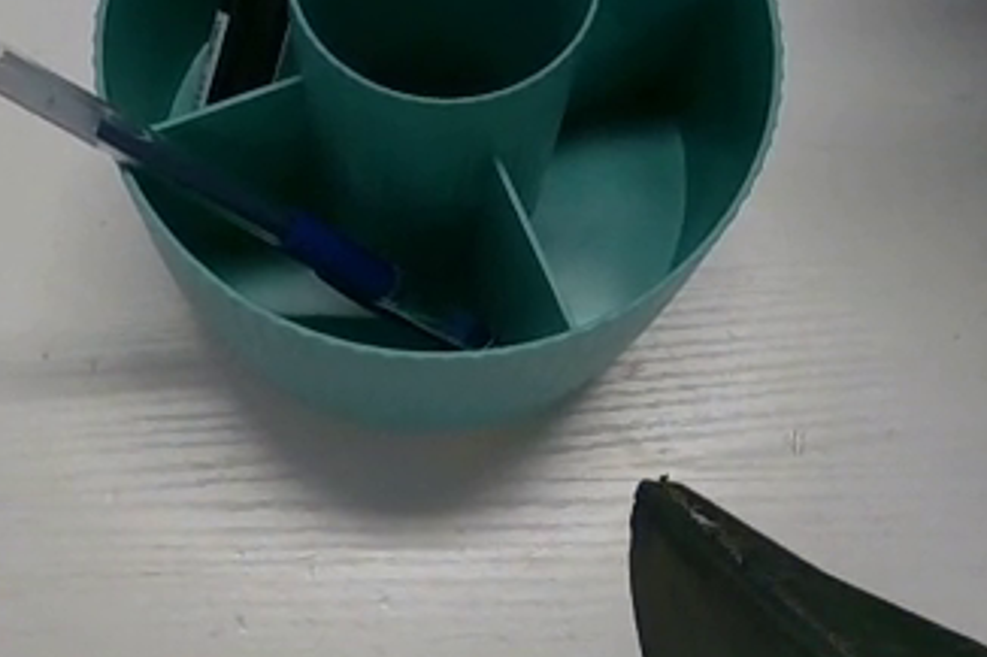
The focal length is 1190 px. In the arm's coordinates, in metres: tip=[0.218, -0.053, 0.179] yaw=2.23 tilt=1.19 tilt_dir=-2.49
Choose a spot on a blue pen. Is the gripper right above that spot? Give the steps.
Blue pen: at (358, 274)
Spot straight below the gripper: (314, 626)
Gap right in the image ~ 0.010 m
Gap up in the image ~ 0.073 m
Image right, in the arm's axes = (cos(yaw), sin(yaw)) = (cos(2.23), sin(2.23)) = (-0.612, 0.790)
Image up, in the arm's axes = (-sin(yaw), cos(yaw)) = (-0.790, -0.612)
Move = gap right * image right + gap up * image up = 0.010 * (-0.612, 0.790) + 0.073 * (-0.790, -0.612) = (-0.064, -0.037) m
New position = tip + move = (0.218, -0.053) + (-0.064, -0.037) = (0.154, -0.090) m
Length of the move = sqrt((-0.064)**2 + (-0.037)**2) = 0.074 m
Lined up (within 0.02 m)? 0.074 >= 0.02, so no
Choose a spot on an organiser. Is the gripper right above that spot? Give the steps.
Organiser: at (528, 92)
Spot straight below the gripper: (314, 626)
Gap right in the image ~ 0.041 m
Gap up in the image ~ 0.089 m
Image right, in the arm's axes = (cos(yaw), sin(yaw)) = (cos(2.23), sin(2.23)) = (-0.612, 0.790)
Image up, in the arm's axes = (-sin(yaw), cos(yaw)) = (-0.790, -0.612)
Move = gap right * image right + gap up * image up = 0.041 * (-0.612, 0.790) + 0.089 * (-0.790, -0.612) = (-0.095, -0.022) m
New position = tip + move = (0.218, -0.053) + (-0.095, -0.022) = (0.123, -0.075) m
Length of the move = sqrt((-0.095)**2 + (-0.022)**2) = 0.098 m
Lined up (within 0.02 m)? 0.098 >= 0.02, so no
